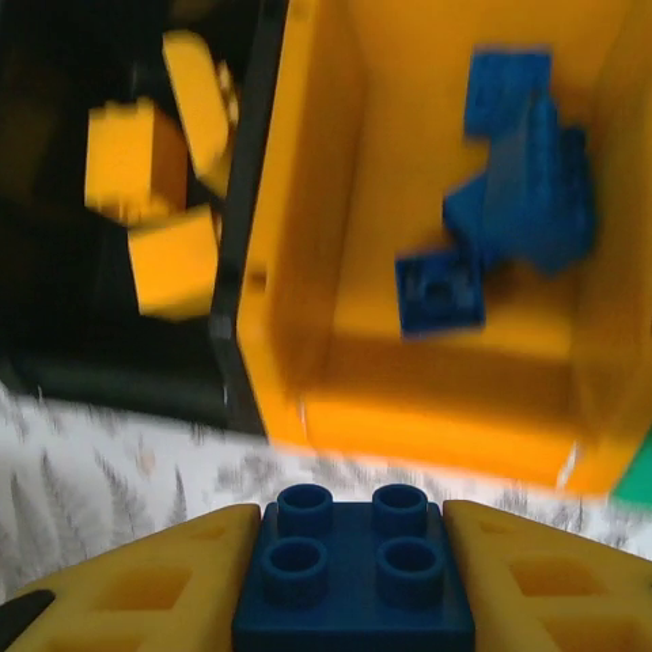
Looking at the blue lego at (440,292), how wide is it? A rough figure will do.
3 centimeters
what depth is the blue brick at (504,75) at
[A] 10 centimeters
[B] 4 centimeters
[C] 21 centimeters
[C] 21 centimeters
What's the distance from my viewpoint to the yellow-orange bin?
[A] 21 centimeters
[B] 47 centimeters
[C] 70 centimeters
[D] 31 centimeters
[A] 21 centimeters
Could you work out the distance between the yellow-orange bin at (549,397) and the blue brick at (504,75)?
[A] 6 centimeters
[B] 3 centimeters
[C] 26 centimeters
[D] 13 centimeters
[D] 13 centimeters
